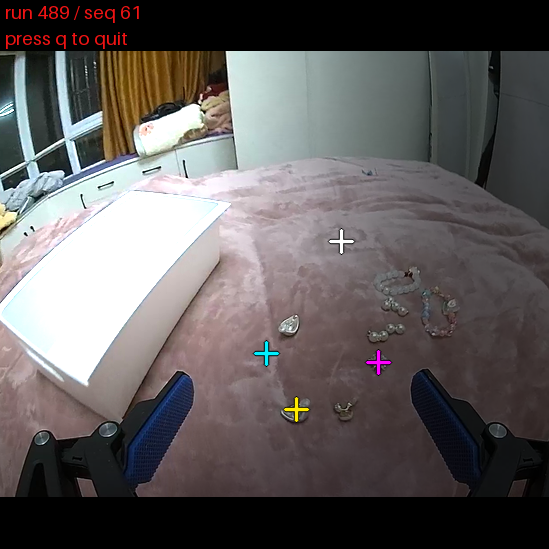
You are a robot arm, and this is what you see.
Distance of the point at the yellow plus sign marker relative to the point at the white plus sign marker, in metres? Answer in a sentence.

As the crow flies, the point at the white plus sign marker to the point at the yellow plus sign marker is 0.305 meters.

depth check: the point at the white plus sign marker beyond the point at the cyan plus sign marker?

yes

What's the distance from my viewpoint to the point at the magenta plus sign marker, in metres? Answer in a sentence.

Relative to the camera, the point at the magenta plus sign marker sits at a depth of 0.258 meters.

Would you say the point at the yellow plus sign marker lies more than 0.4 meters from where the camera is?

no

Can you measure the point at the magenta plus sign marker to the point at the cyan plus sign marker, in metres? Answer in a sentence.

The point at the cyan plus sign marker lies at a distance from the point at the magenta plus sign marker of about 0.119 meters.

